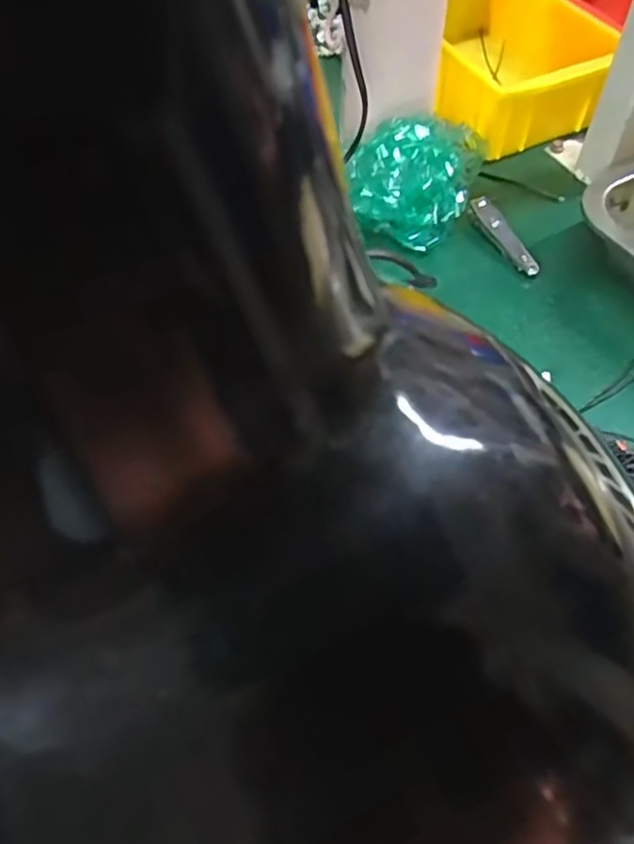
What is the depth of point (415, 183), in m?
0.41
